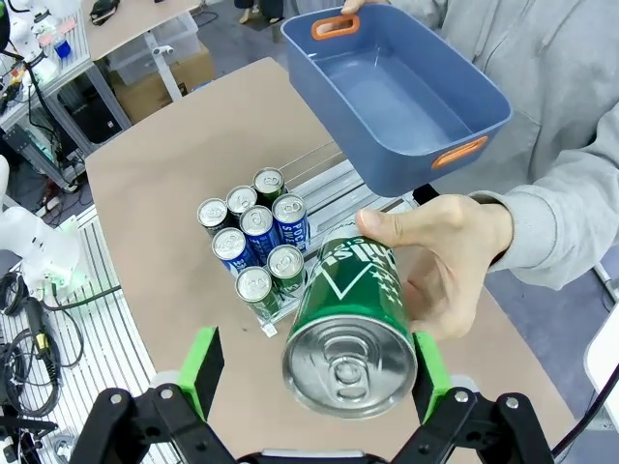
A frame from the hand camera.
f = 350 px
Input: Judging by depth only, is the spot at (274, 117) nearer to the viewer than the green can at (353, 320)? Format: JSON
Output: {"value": false}
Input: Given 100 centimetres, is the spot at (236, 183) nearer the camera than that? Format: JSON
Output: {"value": true}
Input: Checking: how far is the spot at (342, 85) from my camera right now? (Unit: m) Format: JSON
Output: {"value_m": 0.470}
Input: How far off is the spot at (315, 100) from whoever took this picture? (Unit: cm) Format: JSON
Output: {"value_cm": 41.2}
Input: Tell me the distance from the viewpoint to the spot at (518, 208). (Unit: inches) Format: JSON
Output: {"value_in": 9.9}
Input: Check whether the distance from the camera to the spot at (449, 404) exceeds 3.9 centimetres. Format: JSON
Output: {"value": true}
